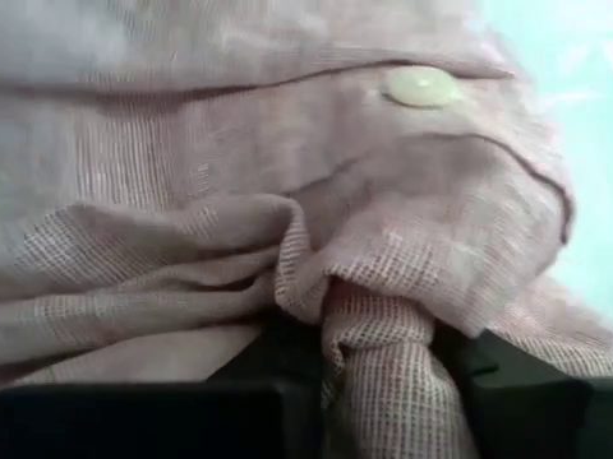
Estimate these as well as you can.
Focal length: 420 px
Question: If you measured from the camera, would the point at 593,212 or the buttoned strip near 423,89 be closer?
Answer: The buttoned strip near 423,89

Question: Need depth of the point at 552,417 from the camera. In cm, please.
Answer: 4.2 centimeters

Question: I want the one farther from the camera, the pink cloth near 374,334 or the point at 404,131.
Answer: The point at 404,131

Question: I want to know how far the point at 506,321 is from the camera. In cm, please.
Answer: 8.6 centimeters

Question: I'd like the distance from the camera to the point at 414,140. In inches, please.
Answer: 3.5 inches

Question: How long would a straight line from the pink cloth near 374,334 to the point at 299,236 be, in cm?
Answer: 2.7 centimeters

